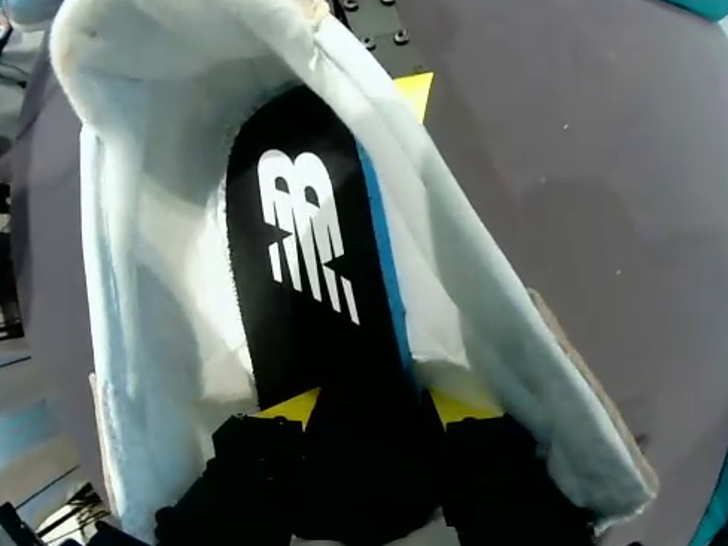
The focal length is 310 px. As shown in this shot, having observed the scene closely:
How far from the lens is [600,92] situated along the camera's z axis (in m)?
0.121

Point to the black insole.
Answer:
(311, 259)

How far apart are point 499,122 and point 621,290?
10.9 cm

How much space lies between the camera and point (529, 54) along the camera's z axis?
124 millimetres

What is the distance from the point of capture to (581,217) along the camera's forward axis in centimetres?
12.6

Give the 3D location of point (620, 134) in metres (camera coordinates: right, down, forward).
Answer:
(0.146, -0.080, 0.122)

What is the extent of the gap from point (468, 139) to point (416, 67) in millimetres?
55

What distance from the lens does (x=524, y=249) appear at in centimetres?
12.9

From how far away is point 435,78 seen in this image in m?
0.129

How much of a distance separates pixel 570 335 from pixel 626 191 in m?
0.087

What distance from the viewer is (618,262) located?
0.410 ft

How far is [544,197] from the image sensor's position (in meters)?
0.128

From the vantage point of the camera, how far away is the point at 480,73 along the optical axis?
127 millimetres

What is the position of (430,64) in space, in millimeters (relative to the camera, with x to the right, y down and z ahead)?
(32, -104, 129)

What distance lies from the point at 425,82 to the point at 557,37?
0.131 meters
